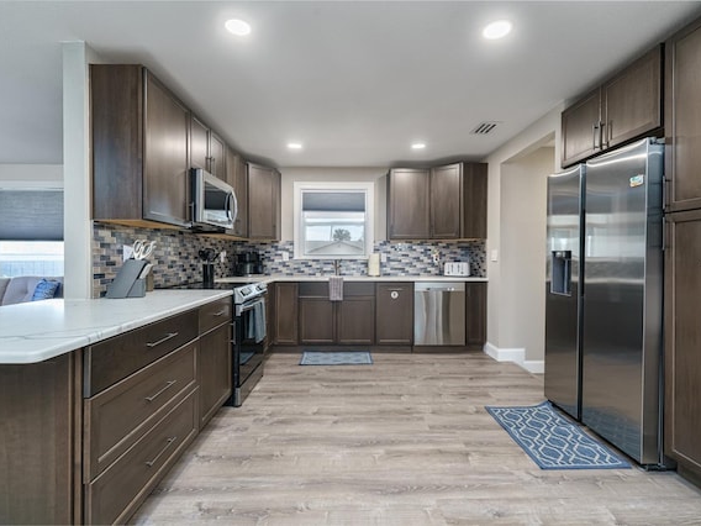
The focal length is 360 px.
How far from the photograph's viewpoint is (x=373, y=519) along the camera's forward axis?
1.54m

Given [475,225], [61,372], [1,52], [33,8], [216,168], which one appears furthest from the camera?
[475,225]

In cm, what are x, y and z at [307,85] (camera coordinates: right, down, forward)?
(-30, -123, 248)

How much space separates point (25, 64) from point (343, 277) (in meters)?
3.27

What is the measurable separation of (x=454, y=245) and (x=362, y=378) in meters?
2.40

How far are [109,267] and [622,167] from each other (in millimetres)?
3120

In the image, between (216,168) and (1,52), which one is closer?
(1,52)

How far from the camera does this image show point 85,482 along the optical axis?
46.1 inches

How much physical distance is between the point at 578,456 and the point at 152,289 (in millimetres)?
2884

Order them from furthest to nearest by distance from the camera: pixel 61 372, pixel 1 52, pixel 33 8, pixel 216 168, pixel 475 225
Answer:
pixel 475 225
pixel 216 168
pixel 1 52
pixel 33 8
pixel 61 372

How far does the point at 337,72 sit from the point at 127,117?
1284 mm

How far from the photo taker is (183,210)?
257cm

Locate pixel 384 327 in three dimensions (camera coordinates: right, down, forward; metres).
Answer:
(0.41, 0.78, 4.30)

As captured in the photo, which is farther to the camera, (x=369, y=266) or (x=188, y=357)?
(x=369, y=266)

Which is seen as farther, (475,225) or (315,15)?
(475,225)

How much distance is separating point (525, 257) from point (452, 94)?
210 centimetres

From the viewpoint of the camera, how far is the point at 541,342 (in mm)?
3858

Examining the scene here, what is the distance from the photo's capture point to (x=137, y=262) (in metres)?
2.16

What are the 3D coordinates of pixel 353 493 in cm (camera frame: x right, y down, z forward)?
(1, 110, 171)

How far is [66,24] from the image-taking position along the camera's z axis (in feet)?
6.03

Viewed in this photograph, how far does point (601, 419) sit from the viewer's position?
7.11ft

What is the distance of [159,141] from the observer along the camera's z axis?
2252 mm

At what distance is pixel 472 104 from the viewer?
279 centimetres
